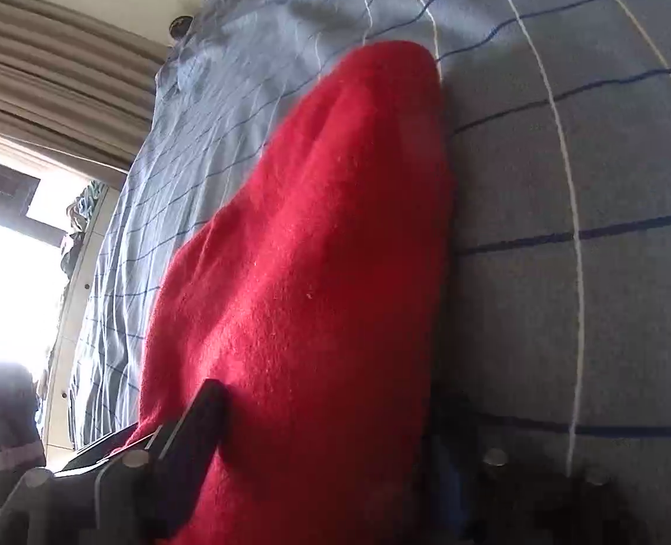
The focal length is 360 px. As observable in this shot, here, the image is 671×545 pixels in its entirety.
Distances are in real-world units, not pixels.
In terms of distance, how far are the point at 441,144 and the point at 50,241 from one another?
2990mm

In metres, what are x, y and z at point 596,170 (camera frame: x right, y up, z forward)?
(0.073, 0.029, 0.079)

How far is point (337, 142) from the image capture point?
11.2 cm

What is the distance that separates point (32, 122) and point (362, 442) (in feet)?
7.292

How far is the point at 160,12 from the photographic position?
1.540m

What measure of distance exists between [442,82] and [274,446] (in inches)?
5.82

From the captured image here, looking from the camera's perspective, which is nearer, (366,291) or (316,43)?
(366,291)

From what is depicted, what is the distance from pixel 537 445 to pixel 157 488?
0.088 m

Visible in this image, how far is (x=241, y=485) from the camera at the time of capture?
0.266ft

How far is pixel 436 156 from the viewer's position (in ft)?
0.361

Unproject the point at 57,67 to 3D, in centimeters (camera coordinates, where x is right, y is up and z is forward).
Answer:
(-157.7, 124.1, 138.6)

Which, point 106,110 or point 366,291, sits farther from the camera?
point 106,110

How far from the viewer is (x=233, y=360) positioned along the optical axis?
4.06 inches

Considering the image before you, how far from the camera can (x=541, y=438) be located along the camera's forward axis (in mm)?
70

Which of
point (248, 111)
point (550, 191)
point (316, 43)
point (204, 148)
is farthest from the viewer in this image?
point (204, 148)

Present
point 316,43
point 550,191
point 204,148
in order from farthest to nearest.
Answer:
point 204,148 > point 316,43 > point 550,191

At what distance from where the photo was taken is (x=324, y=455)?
3.02 inches

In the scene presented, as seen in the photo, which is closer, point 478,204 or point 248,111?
point 478,204

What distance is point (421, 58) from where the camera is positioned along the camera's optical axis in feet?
0.401

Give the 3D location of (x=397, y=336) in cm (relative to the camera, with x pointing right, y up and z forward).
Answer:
(1.5, -1.5, 8.6)

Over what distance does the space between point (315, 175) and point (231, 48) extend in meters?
0.596

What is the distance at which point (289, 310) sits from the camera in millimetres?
94

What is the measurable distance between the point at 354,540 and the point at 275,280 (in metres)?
0.074
